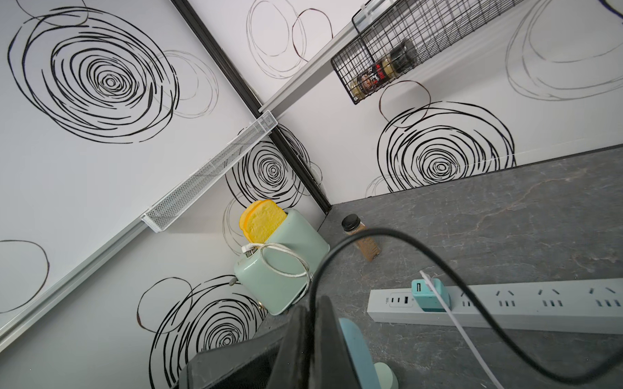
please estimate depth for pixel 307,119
Roughly 776 mm.

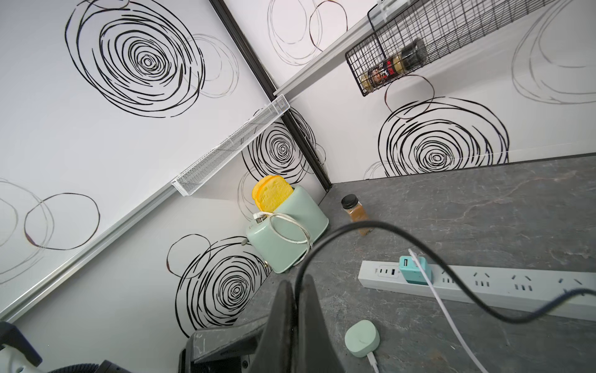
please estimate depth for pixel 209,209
Roughly 675 mm.

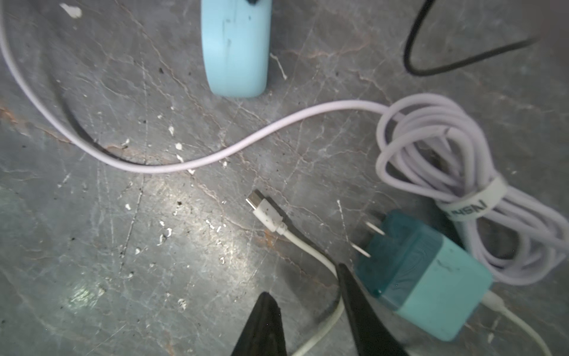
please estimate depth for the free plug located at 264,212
Roughly 114 mm.

